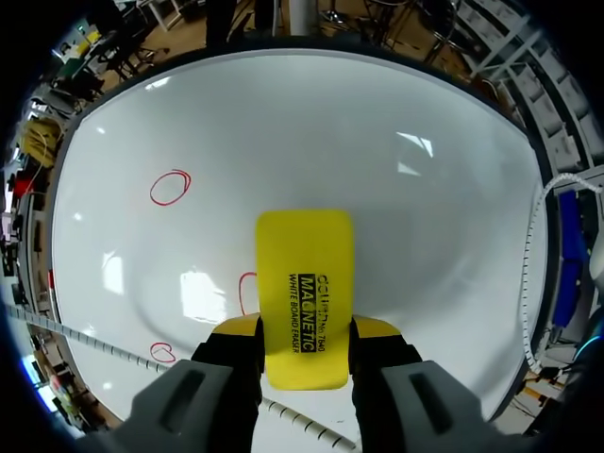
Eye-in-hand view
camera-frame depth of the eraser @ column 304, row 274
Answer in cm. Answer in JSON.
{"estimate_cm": 8.8}
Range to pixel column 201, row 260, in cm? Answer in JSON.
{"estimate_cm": 12.9}
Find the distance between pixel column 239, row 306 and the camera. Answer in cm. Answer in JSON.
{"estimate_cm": 12.7}
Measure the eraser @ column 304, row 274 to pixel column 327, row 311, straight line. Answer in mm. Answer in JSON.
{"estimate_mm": 22}
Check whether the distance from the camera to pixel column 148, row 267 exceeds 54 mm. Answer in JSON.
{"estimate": true}
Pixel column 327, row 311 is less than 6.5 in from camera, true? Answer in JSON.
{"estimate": true}
